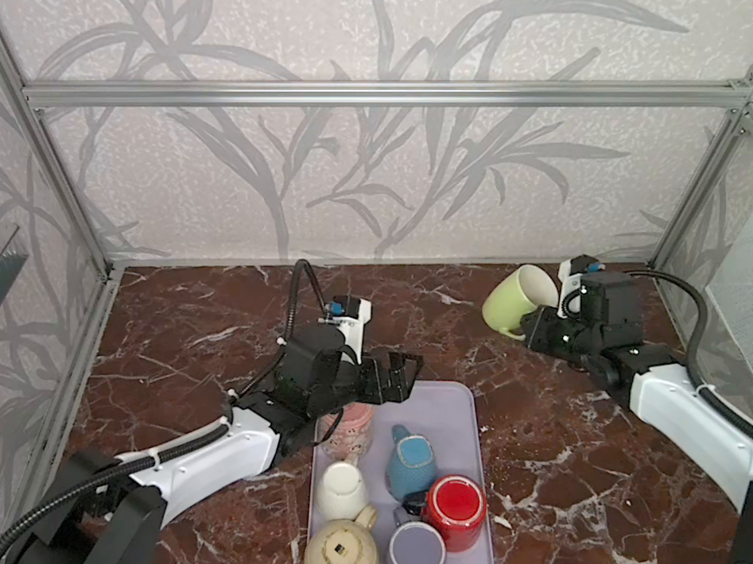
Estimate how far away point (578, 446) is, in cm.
97.5
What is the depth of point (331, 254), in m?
1.268
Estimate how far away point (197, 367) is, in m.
1.078
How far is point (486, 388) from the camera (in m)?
1.046
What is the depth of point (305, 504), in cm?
90.0
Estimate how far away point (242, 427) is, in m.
0.609
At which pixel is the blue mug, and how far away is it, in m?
(412, 466), 0.836 m
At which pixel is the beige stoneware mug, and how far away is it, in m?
(342, 554), 0.771 m
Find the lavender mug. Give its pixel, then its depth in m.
(417, 550), 0.779 m
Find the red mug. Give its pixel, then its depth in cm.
(456, 505), 82.5 cm
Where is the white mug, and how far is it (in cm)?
(342, 489), 81.5 cm
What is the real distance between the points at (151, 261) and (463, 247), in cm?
67.8
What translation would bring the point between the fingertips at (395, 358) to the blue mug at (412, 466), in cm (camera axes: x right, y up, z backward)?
2.2, -15.2, 3.0
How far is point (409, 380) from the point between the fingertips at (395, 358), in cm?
7.3
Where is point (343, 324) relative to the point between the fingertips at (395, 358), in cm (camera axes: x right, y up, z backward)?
-7.5, 5.2, 8.4
